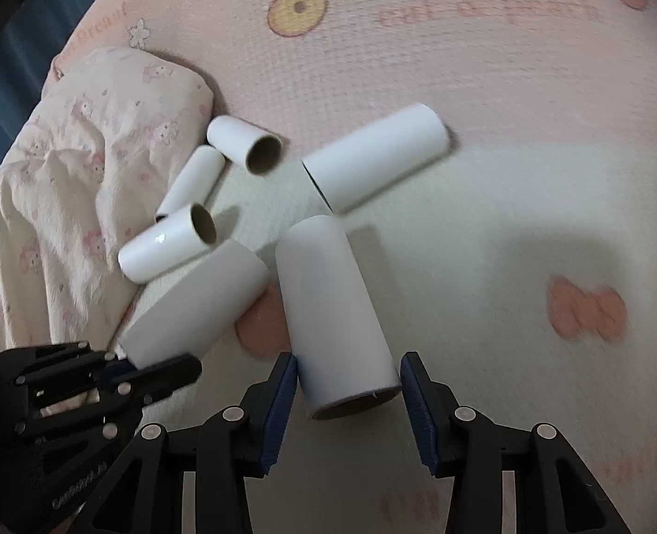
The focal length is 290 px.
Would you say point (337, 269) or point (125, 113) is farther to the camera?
point (125, 113)

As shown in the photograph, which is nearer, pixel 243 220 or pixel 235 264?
pixel 235 264

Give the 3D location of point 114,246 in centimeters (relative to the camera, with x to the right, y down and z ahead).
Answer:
(-21.1, -2.3, 22.3)

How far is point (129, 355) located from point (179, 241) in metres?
0.126

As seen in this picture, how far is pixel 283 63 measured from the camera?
0.711 ft

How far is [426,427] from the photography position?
6.8 centimetres

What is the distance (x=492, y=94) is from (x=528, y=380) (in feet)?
0.645

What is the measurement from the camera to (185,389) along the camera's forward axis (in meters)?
0.159

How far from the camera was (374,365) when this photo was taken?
0.332ft

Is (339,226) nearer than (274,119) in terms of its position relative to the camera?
Yes

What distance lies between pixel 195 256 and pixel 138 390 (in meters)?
0.148

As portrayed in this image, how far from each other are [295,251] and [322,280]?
25 mm

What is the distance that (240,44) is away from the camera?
0.705 ft

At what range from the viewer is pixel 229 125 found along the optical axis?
0.271 metres

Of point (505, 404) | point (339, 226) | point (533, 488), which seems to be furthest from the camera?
point (339, 226)

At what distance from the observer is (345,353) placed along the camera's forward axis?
0.103m

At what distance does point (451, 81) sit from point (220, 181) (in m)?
0.249

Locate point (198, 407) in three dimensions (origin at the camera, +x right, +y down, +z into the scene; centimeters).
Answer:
(-8.1, 8.4, 14.7)

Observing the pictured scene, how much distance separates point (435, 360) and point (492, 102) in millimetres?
189

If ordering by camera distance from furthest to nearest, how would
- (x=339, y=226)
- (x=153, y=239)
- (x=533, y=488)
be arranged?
(x=153, y=239) > (x=339, y=226) > (x=533, y=488)

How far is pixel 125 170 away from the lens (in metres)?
0.238

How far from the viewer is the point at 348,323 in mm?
110

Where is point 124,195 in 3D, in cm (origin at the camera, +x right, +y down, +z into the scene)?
(-21.2, -7.7, 23.6)
